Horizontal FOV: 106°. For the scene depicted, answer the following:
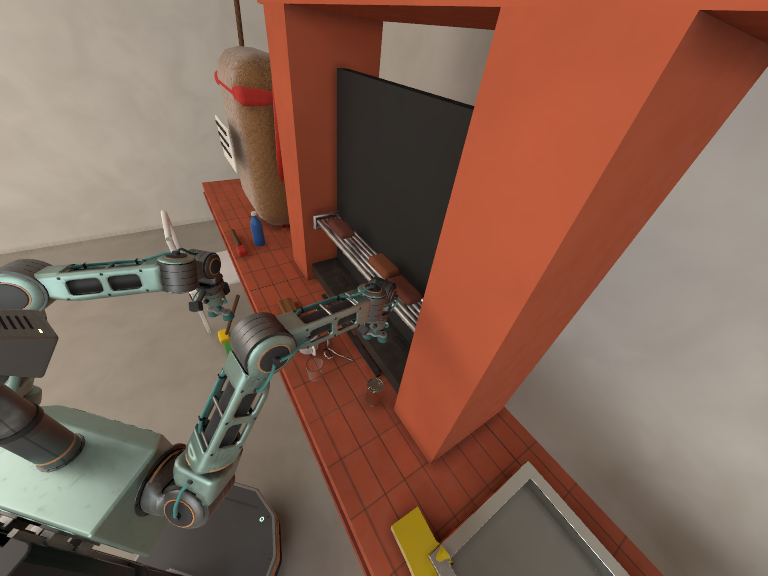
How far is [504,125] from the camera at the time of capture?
0.425 m

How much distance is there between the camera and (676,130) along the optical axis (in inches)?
15.33

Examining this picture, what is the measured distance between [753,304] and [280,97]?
181.4 centimetres

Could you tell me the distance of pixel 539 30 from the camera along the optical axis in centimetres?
35.4

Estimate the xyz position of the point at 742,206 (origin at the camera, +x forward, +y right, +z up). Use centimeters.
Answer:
(89.2, 110.9, 25.2)

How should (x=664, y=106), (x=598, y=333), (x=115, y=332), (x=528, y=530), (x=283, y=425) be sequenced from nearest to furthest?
(x=664, y=106) → (x=528, y=530) → (x=598, y=333) → (x=283, y=425) → (x=115, y=332)

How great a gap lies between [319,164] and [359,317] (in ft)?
2.925

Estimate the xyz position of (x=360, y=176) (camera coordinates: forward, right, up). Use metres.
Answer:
(1.162, -0.095, 0.449)

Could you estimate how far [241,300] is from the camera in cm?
265.3

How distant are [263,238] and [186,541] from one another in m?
1.507

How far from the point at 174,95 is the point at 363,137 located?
2896mm

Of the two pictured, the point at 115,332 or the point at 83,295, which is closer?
the point at 83,295

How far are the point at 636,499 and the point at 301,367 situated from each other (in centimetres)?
177.2

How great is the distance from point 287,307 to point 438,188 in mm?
946

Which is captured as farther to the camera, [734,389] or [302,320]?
[734,389]

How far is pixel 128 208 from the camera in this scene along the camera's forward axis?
3103 millimetres

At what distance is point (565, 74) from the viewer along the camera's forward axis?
345mm

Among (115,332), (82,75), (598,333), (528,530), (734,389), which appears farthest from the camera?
(82,75)

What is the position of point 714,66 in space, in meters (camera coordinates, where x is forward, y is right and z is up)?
(0.335, 0.384, 0.257)

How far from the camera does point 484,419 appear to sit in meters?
1.052

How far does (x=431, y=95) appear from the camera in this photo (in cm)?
77.2

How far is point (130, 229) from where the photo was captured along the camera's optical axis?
322.5 centimetres

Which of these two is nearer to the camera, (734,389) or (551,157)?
(551,157)
